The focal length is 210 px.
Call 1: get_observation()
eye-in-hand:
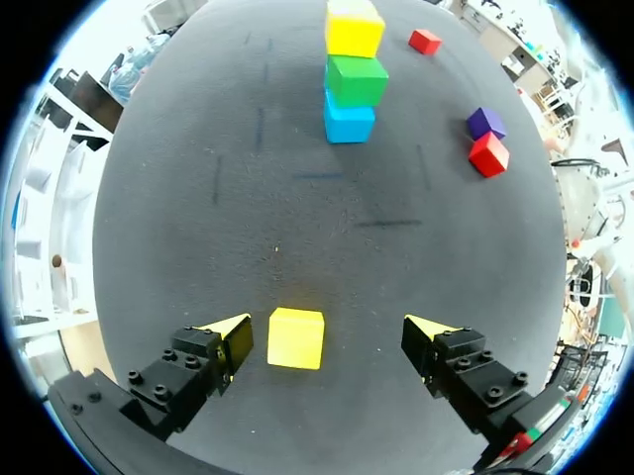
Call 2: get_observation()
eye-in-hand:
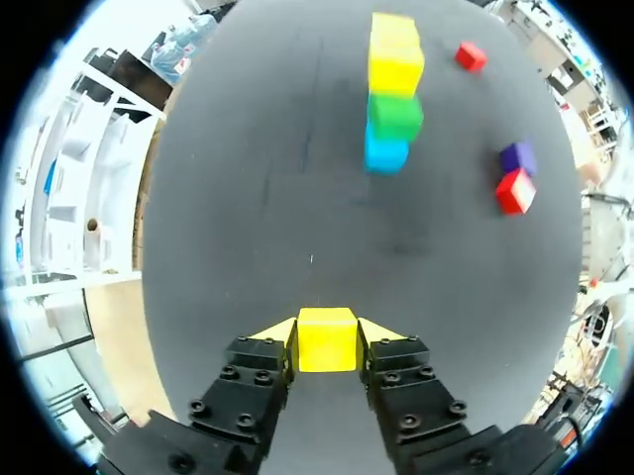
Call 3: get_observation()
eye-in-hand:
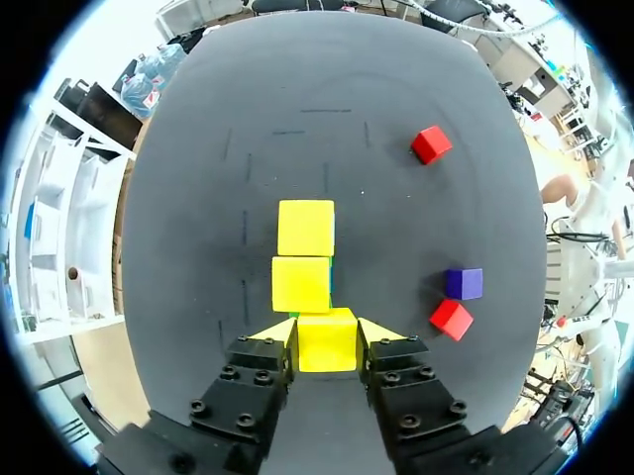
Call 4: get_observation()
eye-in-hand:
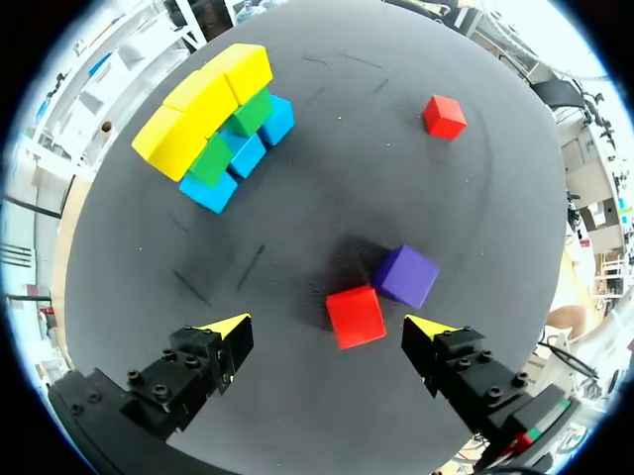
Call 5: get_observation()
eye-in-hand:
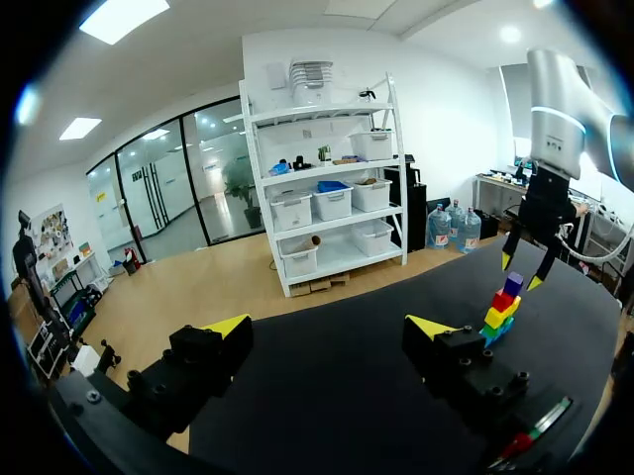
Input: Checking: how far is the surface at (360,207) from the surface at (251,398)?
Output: Approximately 1.585 m.
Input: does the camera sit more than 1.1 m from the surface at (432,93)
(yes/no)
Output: yes
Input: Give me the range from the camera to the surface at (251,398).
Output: Looks like 0.277 m.
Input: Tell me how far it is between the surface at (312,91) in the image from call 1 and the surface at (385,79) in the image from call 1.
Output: Close to 0.083 m.
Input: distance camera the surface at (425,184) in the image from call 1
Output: The surface at (425,184) in the image from call 1 sits about 0.151 m away.
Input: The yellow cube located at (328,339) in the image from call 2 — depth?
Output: About 0.097 m from the camera.
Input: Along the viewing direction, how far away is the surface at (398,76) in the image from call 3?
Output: The camera is 0.226 m from the surface at (398,76) in the image from call 3.
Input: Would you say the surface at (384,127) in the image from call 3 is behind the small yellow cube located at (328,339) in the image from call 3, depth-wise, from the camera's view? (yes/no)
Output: yes
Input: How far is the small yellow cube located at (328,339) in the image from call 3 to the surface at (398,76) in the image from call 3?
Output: They're about 0.341 m apart.
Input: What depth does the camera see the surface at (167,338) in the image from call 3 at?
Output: Maybe 0.184 m.
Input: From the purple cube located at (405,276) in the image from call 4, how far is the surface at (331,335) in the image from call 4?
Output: roughly 0.070 m
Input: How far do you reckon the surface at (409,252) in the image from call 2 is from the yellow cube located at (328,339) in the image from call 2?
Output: 0.107 m
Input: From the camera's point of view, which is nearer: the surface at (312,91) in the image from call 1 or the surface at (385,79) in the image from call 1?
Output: I'd say the surface at (385,79) in the image from call 1.
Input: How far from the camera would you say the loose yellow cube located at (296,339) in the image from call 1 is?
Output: The depth is 0.106 m.
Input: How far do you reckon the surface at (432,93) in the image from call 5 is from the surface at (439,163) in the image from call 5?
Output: The distance is about 0.911 m.
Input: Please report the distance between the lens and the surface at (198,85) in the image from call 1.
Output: That's 0.145 m.
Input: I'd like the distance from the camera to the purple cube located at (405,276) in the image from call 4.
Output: Depth: 0.118 m.
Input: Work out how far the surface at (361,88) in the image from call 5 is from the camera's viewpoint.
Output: 1.529 m.
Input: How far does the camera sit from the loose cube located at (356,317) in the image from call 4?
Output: Somewhere near 0.115 m.
